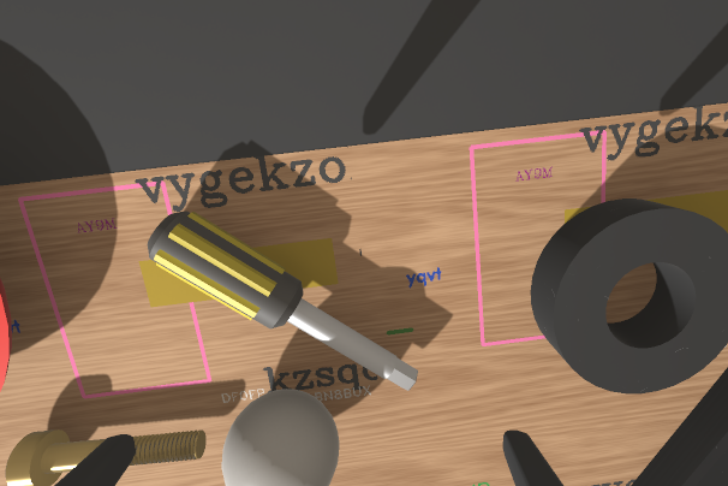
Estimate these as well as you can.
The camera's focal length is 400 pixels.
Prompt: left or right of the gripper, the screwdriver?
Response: left

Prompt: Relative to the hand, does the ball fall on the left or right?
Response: left

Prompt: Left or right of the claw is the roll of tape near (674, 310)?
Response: right

